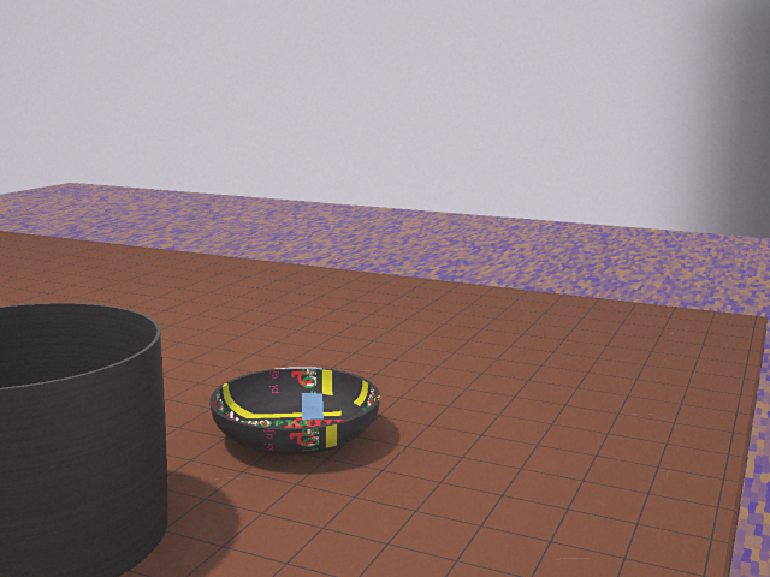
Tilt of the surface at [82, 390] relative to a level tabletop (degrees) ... 90
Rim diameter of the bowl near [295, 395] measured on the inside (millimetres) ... 99
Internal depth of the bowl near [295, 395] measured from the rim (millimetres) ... 22
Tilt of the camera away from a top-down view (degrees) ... 75
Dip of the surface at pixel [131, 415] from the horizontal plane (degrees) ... 90
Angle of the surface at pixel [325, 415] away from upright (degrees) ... 90
